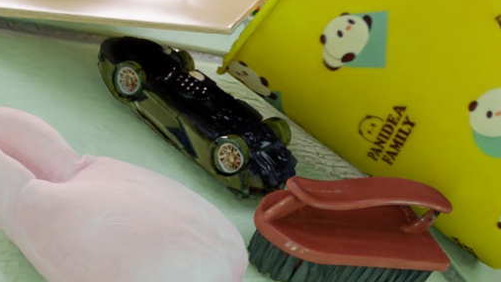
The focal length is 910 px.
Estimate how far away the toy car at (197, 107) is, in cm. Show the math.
Endpoints: (104, 40), (288, 179)
True size ≈ 15.5 cm
Apparent size = √((288 - 104)² + (179 - 40)²) = 231 px
Distance = focal length × true size / apparent size = 910 × 15.5 / 231 = 61.1 cm
